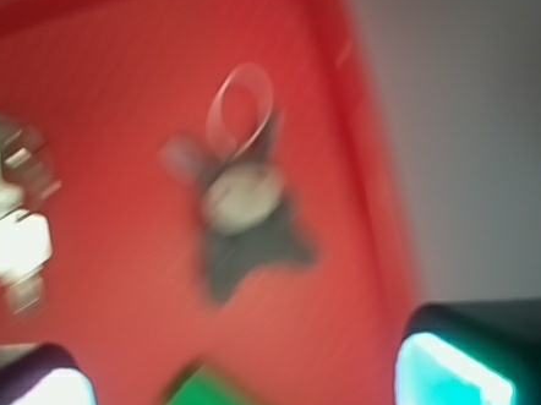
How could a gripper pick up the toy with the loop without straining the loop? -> Grasp it gently around its soft body instead of pulling on the loop.
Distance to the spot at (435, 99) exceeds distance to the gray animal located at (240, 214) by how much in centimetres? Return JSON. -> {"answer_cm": 5.6}
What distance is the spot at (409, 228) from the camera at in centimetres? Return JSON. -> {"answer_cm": 22.9}
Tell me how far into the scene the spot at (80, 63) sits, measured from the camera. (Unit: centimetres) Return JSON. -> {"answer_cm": 19.3}
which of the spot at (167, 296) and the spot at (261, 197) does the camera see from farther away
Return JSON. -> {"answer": "spot at (167, 296)"}
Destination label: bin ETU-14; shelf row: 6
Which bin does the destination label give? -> The destination label gives bin ETU-14.
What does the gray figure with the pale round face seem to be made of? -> Soft fabric or plush
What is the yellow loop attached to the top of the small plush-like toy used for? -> The loop is whitish, not yellow; probably for hanging.
